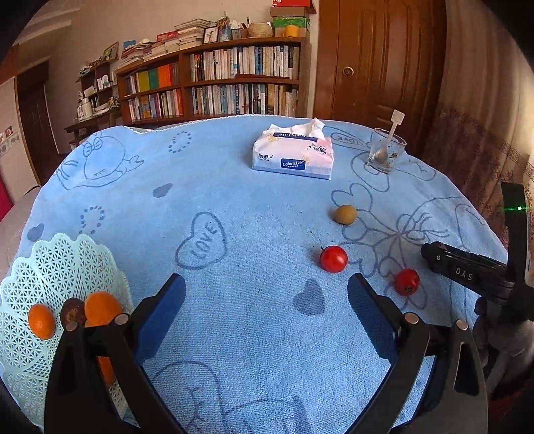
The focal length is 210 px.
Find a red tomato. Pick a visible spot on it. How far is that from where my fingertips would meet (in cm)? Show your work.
Where the fingertips would meet: pixel (264, 272), depth ≈ 13.1 cm
Red tomato: pixel (334, 258), depth ≈ 18.9 cm
Forward = object depth − fingertip depth = 18.9 − 13.1 = 5.8 cm
Right of the fingertips ≈ 6.8 cm
Down from the fingertips ≈ 0.4 cm
Total distance = √(forward² + right² + down²) = √(5.8² + 6.8² + 0.4²) = 8.9 cm
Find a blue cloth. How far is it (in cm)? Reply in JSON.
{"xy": [266, 347], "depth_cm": 14.4}
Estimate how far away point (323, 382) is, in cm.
12.0
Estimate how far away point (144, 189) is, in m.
0.28
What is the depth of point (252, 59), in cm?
97.1
